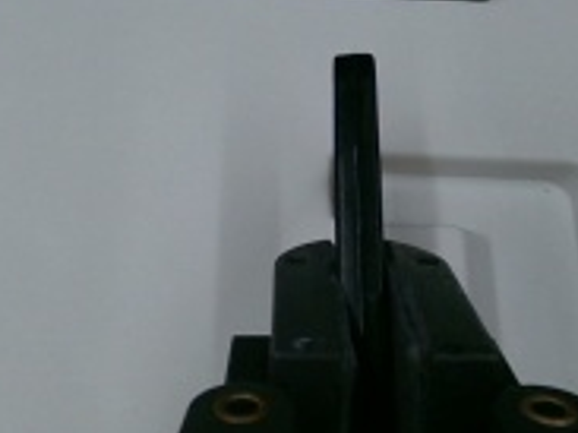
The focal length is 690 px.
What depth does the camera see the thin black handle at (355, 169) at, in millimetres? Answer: 102 mm
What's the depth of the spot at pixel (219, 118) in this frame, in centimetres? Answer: 14.0 cm
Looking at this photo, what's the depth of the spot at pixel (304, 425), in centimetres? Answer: 7.4 cm
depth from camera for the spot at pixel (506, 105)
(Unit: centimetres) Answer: 15.2 cm
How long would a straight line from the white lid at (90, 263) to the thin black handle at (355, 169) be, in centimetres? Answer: 5.0 cm
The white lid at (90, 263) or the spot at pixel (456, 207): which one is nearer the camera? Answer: The white lid at (90, 263)
